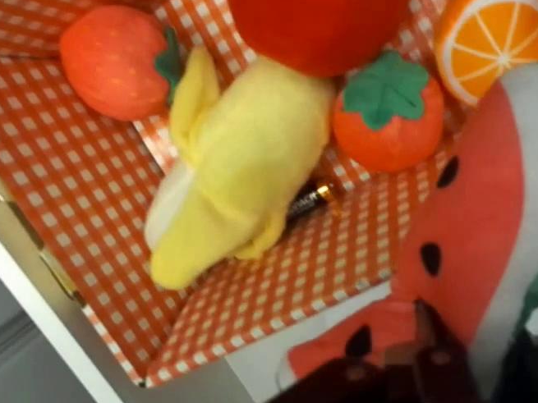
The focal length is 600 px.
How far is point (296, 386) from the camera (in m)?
0.12
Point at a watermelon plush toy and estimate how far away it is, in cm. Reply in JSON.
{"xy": [508, 219], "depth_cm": 12.4}
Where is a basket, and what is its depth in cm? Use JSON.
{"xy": [77, 162], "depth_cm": 29.5}
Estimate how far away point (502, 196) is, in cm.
12.5
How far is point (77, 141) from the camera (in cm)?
29.9
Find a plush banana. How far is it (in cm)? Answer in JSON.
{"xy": [249, 133], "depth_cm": 27.5}
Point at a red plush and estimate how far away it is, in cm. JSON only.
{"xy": [318, 8], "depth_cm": 23.3}
